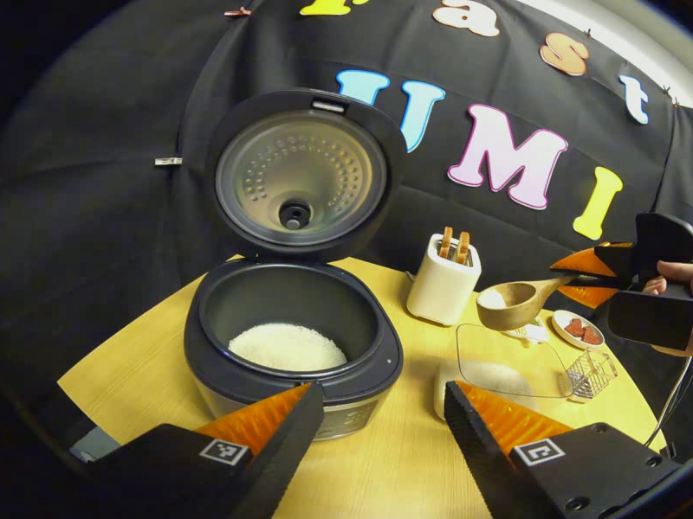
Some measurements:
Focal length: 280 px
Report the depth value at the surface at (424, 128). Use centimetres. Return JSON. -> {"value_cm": 70.6}
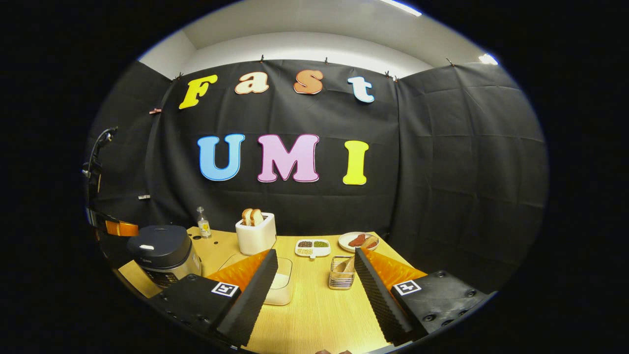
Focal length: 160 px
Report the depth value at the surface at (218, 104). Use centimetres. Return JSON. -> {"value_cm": 76.2}
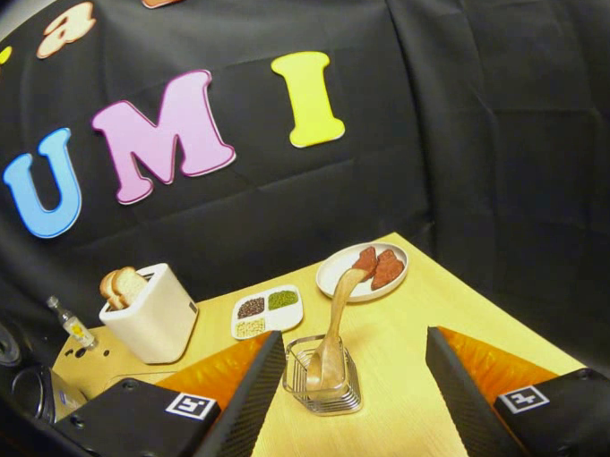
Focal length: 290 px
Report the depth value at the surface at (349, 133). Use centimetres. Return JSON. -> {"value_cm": 82.0}
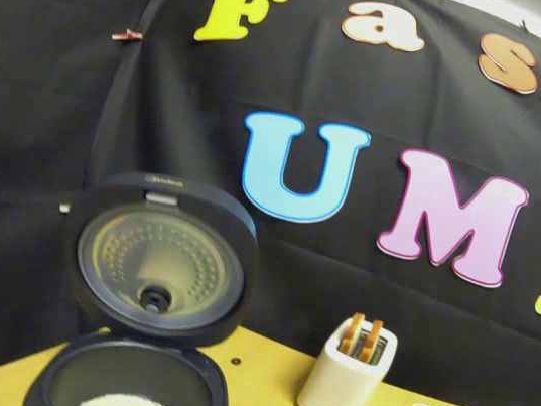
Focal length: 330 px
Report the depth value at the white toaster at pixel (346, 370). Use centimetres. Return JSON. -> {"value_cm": 45.1}
